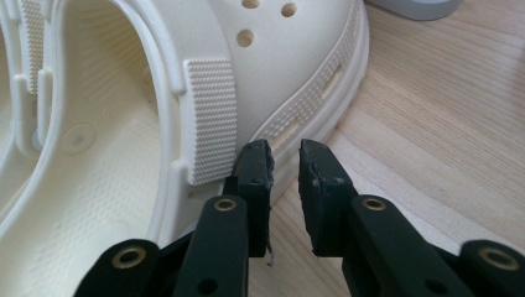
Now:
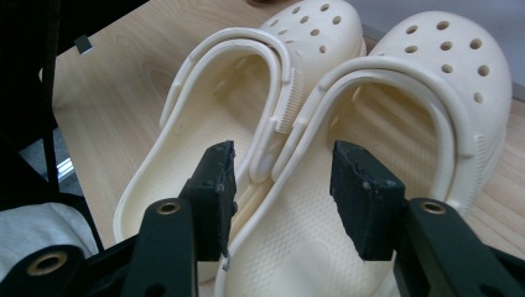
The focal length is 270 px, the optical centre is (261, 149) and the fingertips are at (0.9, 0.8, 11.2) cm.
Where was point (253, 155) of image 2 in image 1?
[15, 129]
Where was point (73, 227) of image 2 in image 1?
out of view
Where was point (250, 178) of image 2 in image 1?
[24, 156]
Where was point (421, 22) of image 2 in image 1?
out of view
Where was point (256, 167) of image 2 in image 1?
[22, 142]
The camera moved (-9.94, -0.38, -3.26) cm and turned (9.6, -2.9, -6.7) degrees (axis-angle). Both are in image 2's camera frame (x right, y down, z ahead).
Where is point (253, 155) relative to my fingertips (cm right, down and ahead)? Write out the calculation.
Same point in image 1: (15, 129)
Lens distortion: small
Without the rotation = (15, 129) rotated by (-9.6, 2.9, 6.7) degrees = (42, 148)
Parallax in x = 42 - 253 = -211 px
Pixels from centre = 42 - 261 = -219 px
Depth = (focal length * move right - pixels from centre * move ahead) / parallax = (270 * (-9.94) - (-219) * (-3.26)) / (-211) = (-2683.8 - 713.94) / (-211) = -3397.74 / (-211) = 16.1 cm
Right of the camera = (x - centre x) * depth / focal length = (253 - 261) * 16.1 / 270 = -0.5 cm
Down from the camera = (y - centre y) * depth / focal length = (155 - 149) * 16.1 / 270 = 0.4 cm
From the fingertips = (right, down, depth) - fingertips = (-0.5, 0.4, 16.1) - (0.9, 0.8, 11.2) = (-1.4, -0.4, 4.9) cm
Between the fingers? no
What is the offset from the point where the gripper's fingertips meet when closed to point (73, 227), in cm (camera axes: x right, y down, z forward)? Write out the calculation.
Same point in image 1: out of view, so can't triangulate
Depth by eye: about 24.6 cm
Right of the camera: about -17.3 cm
Down from the camera: about 7.2 cm
From the fingertips = (right, down, depth) - fingertips = (-17.3, 7.2, 24.6) - (0.9, 0.8, 11.2) = (-18.2, 6.4, 13.4) cm
Between the fingers? no
